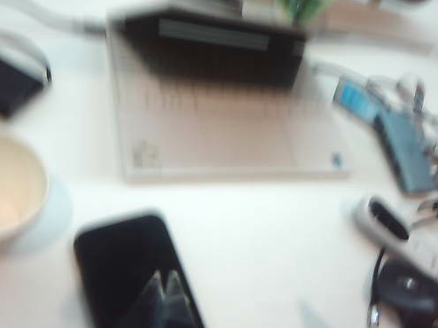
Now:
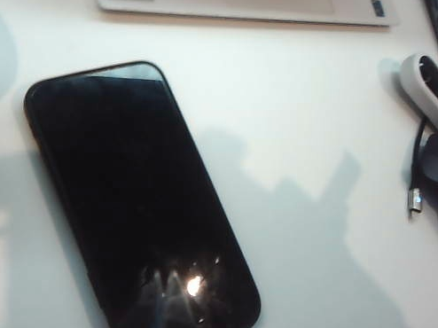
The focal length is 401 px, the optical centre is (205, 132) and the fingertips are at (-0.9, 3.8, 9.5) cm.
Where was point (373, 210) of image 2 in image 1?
[334, 324]
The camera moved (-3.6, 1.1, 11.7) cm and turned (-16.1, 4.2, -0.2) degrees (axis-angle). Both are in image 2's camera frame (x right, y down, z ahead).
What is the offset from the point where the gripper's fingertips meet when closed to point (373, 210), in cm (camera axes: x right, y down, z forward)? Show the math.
Same point in image 1: (334, 324)
Lens distortion: small
With the camera's turn undone = (334, 324) rotated by (16.1, -4.2, 0.2) degrees = (292, 197)
Shift in x = 292 - 373 = -81 px
Pixels from centre = 292 - 205 = 87 px
Depth = (focal length × move right - pixels from centre × move ahead) / shift = (401 × (-3.6) - 87 × 11.7) / (-81) = (-1443.6 - 1017.9) / (-81) = -2461.5 / (-81) = 30.4 cm
Right of the camera = (x - centre x) × depth / focal length = (373 - 205) × 30.4 / 401 = 12.7 cm
Down from the camera = (y - centre y) × depth / focal length = (210 - 132) × 30.4 / 401 = 5.9 cm
Offset = (right, down, depth) - fingertips = (12.7, 5.9, 30.4) - (-0.9, 3.8, 9.5) = (13.6, 2.1, 20.9) cm
Is that point where the fingertips would close? no
